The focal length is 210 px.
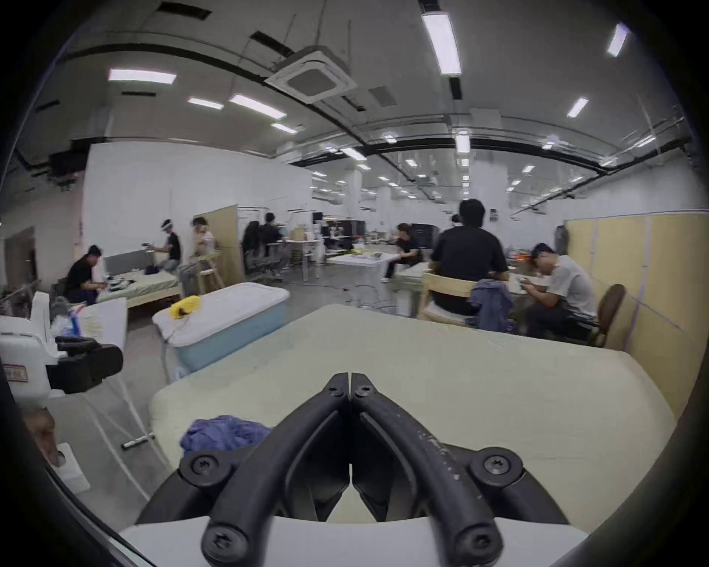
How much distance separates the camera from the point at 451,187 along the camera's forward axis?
6764mm

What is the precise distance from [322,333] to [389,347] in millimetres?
317

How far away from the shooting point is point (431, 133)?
5.11 meters

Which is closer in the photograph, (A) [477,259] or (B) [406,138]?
(A) [477,259]

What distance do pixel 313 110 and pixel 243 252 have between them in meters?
3.27

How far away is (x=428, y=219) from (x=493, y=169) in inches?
121.69

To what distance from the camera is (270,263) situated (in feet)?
11.91

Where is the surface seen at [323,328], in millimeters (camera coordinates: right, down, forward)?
(-148, 218, 995)

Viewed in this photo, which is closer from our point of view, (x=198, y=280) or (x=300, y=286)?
(x=198, y=280)

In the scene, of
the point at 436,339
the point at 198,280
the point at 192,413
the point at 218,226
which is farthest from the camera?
the point at 218,226

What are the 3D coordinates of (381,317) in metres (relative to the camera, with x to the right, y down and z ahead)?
(0.149, 0.186, 1.149)

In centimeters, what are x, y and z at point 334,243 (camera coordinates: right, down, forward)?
(-62.5, -125.8, 653.9)

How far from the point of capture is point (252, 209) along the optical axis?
402.9 cm

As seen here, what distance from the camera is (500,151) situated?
4532mm

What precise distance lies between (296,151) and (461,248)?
830.6 centimetres

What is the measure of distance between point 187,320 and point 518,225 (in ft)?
26.50

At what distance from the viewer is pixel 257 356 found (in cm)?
73.7

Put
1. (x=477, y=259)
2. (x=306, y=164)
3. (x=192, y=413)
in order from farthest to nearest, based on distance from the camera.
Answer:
(x=306, y=164), (x=477, y=259), (x=192, y=413)

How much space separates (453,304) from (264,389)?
3.760 feet

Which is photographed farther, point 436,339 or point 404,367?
point 436,339

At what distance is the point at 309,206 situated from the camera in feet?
21.75

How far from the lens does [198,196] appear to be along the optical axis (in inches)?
135.53

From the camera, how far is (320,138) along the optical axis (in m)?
6.41
